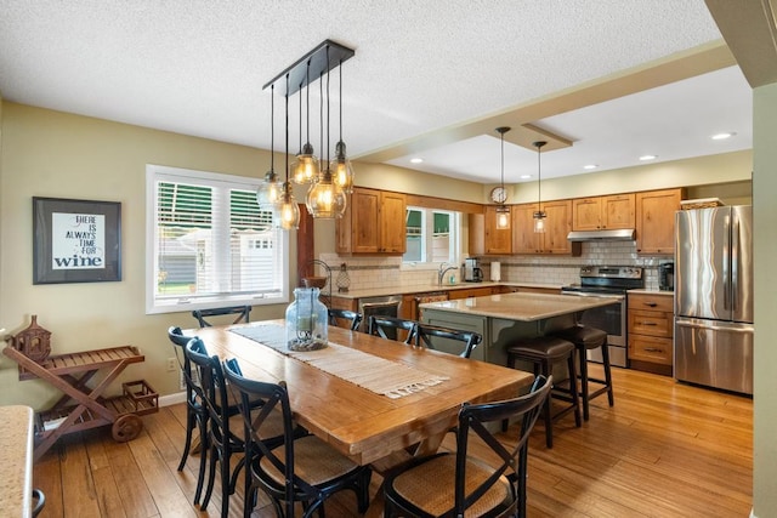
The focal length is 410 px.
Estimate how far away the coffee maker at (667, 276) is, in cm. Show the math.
Edge pixels: (666, 262), (666, 291)
Real size ≈ 34.6 cm
Size in the image = 291 − 262 = 29 px
Distance from the camera = focal length × real size / size in the image = 410 × 34.6 / 29 = 489.2 cm
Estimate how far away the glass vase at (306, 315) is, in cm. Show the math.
Edge pixels: (306, 287), (306, 351)
Real size ≈ 37.2 cm
Size in the image = 351 − 287 = 64 px
Distance from the camera = focal length × real size / size in the image = 410 × 37.2 / 64 = 238.3 cm
